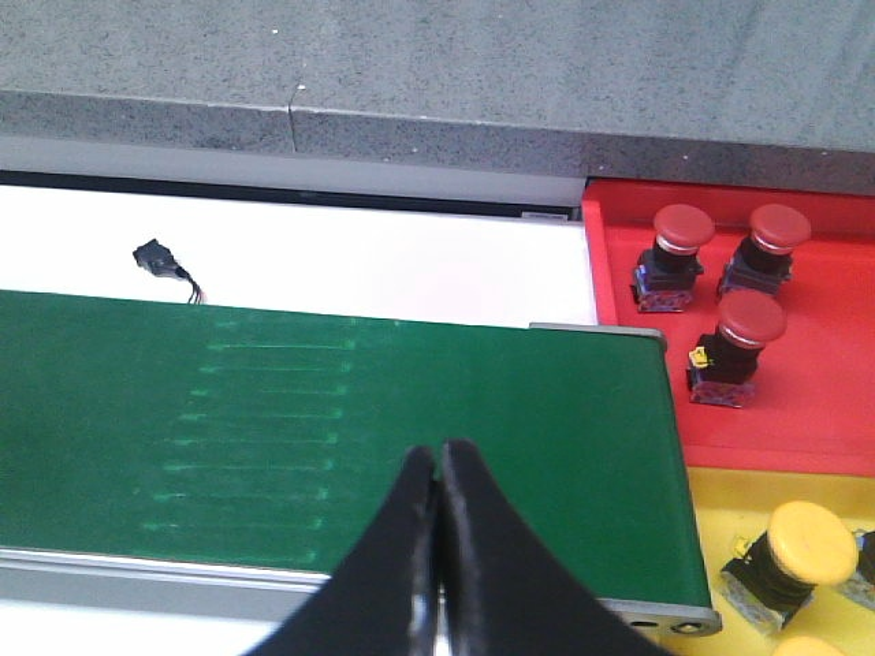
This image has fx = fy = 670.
**Question:** How far should I advance the hand so its fingertips are level with the yellow tray located at (x=736, y=502)?
[A] 99 mm
[B] 228 mm
[C] 150 mm
**Answer:** B

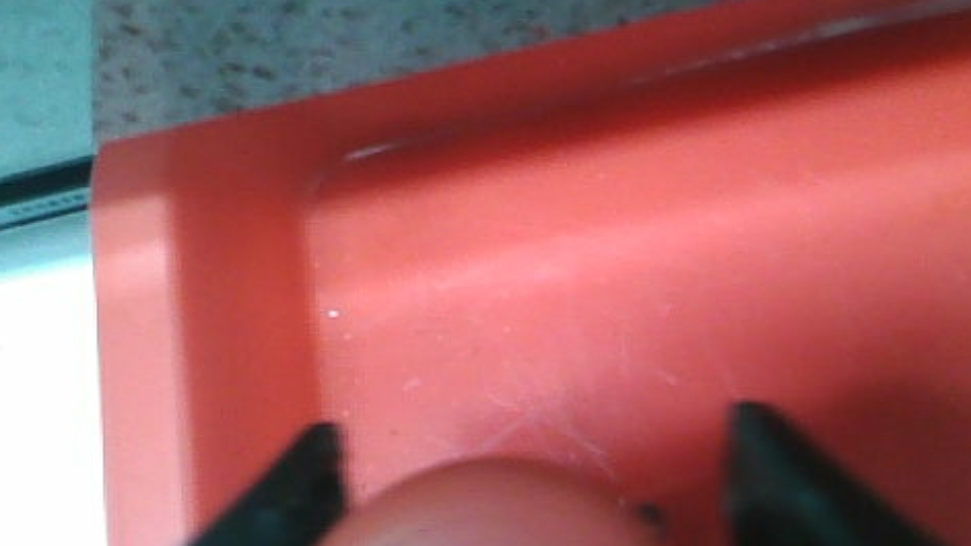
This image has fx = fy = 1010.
**Question:** How far should I advance the hand so its fingertips are level with the red tray located at (x=912, y=231)?
[A] 85 mm
[B] 58 mm
**Answer:** B

